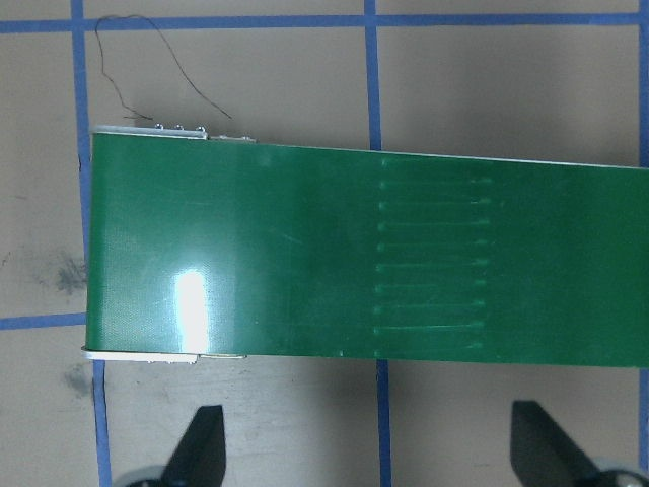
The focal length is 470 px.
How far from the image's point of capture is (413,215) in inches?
13.47

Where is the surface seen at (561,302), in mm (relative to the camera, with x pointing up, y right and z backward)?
(-45, 174, -351)

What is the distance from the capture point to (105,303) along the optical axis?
32.8 cm

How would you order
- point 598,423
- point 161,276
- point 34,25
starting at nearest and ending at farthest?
point 161,276, point 34,25, point 598,423

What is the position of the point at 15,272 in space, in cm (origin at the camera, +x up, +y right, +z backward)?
(-2.5, -26.2, -39.0)

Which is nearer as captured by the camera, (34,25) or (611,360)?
(611,360)

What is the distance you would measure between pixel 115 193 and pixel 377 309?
203mm

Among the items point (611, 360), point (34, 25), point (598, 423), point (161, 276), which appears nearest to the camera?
point (161, 276)

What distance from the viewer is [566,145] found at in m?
0.417

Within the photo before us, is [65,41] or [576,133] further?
[576,133]

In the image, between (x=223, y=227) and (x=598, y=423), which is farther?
(x=598, y=423)

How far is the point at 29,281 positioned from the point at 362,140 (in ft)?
0.999

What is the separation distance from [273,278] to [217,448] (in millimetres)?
202

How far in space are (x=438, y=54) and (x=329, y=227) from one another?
192 mm

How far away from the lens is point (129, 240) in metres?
0.329

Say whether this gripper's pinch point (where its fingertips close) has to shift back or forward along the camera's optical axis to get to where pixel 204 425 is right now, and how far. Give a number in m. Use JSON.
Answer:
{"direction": "back", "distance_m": 0.029}

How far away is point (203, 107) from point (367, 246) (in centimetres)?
18.6

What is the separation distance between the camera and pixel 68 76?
387 mm

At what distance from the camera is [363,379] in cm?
41.3

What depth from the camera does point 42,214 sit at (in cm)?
39.0

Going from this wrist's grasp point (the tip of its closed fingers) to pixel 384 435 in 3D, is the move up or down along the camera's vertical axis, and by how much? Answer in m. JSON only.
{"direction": "down", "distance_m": 0.113}

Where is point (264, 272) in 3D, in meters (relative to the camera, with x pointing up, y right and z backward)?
(-0.021, -0.046, -0.336)

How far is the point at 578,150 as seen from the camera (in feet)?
1.372

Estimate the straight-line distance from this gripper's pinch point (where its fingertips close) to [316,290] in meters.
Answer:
0.181

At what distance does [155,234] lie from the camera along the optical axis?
330mm

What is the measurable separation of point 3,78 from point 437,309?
0.395 meters

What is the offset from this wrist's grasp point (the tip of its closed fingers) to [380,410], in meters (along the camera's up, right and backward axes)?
(-0.090, 0.034, -0.255)
